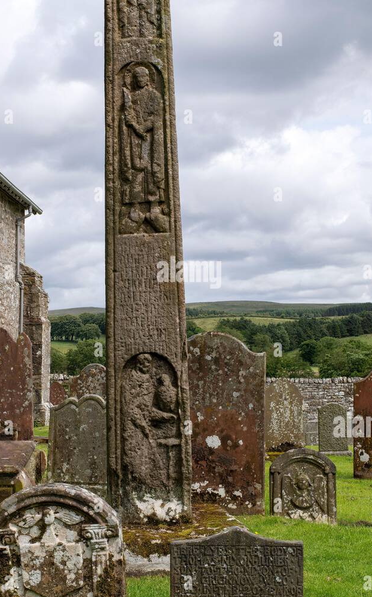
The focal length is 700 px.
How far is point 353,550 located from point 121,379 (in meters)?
2.97

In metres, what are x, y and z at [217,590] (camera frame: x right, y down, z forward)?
(0.20, 1.83, 4.37)

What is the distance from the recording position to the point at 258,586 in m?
4.36

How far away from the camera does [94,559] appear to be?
4.24m

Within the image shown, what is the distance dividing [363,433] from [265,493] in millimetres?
3092

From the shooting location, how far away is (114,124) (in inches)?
257

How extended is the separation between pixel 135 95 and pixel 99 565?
165 inches

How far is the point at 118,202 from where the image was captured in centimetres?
642

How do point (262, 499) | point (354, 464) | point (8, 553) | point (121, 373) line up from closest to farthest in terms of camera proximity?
point (8, 553), point (121, 373), point (262, 499), point (354, 464)

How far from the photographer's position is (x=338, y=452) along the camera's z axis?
1654 cm

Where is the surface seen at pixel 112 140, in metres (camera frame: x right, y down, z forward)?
(-0.68, -1.47, 6.52)

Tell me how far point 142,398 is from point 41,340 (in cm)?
1786

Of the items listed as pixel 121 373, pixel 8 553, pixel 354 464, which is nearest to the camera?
pixel 8 553

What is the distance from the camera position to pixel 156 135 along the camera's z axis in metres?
6.51

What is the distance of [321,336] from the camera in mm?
50513

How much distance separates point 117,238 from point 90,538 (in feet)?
9.50

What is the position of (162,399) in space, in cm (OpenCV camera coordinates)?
(-21, 90, 626)

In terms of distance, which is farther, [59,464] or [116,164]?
[59,464]

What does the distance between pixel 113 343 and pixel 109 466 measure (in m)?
1.10

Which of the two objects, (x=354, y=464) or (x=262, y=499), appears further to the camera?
(x=354, y=464)

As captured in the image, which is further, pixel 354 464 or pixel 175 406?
pixel 354 464

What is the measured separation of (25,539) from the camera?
4269 millimetres

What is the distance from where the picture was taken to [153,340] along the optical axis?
6250mm
